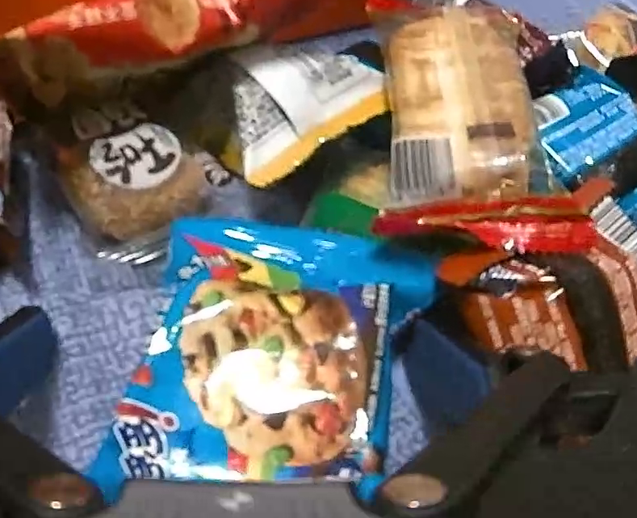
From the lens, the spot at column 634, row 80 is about 22.4 cm away.
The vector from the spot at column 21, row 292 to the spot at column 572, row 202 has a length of 15.5 cm.
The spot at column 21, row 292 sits 16.0 cm from the camera.
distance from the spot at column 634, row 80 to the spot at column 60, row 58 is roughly 22.2 cm
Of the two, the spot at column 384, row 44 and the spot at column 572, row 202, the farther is the spot at column 384, row 44.
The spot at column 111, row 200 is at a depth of 15.8 cm.
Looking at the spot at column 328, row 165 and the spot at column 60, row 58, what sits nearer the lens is the spot at column 60, row 58.
